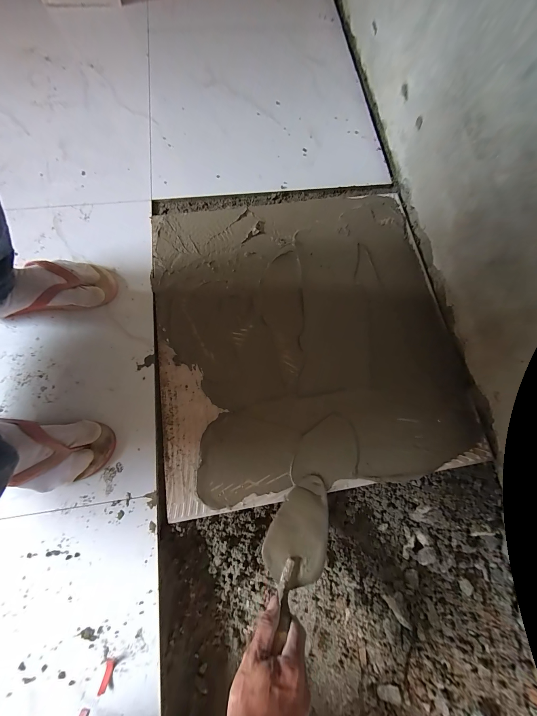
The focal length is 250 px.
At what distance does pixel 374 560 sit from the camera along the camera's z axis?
1.421 ft

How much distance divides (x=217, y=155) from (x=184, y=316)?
44.3cm

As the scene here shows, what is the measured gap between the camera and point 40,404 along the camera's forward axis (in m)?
0.43

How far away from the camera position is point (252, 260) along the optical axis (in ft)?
1.73

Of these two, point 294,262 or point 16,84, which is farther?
point 16,84

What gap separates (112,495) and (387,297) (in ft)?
2.02

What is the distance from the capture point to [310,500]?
1.313 ft

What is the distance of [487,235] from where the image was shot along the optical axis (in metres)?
0.39

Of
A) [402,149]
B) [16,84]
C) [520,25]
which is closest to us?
[520,25]

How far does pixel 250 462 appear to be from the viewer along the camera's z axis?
422 millimetres

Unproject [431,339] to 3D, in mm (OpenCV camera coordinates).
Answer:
(321, -35, 488)

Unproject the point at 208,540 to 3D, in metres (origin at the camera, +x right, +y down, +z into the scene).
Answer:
(-0.103, 0.312, 0.423)

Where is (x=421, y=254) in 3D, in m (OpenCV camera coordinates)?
(0.347, -0.235, 0.563)

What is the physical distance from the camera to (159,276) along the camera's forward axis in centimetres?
50.9

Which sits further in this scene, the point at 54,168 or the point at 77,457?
the point at 54,168

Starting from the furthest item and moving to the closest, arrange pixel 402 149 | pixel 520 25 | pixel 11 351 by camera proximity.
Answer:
pixel 402 149 → pixel 11 351 → pixel 520 25

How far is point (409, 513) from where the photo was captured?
1.431 ft

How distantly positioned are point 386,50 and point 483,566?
117.8 centimetres

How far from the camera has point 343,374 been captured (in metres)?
0.47

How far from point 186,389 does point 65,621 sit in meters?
0.36

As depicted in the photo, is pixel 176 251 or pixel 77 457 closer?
pixel 77 457

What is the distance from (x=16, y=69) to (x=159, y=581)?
1235mm

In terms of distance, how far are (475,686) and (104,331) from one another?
874 mm
